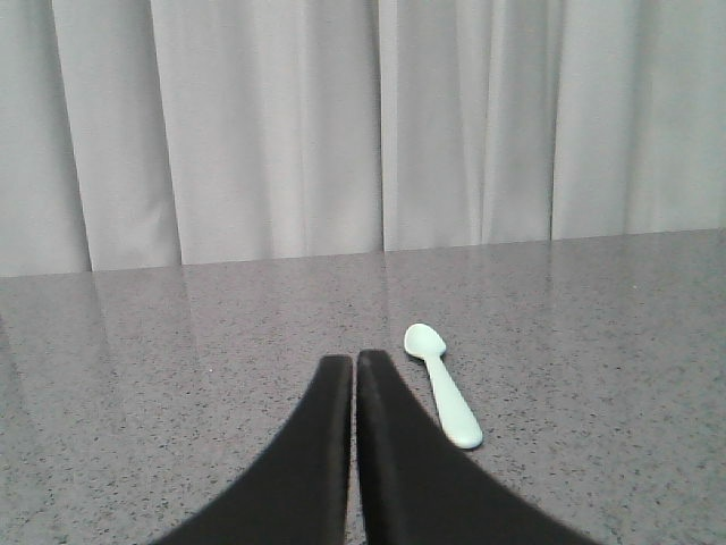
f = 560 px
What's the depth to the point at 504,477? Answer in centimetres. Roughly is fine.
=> That's 31 cm.
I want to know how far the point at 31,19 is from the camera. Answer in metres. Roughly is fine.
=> About 0.68 m from the camera.
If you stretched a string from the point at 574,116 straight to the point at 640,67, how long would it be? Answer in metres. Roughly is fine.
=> It comes to 0.11 m.
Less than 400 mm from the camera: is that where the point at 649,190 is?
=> No
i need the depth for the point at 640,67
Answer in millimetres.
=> Looks like 738 mm.
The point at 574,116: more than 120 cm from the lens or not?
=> No
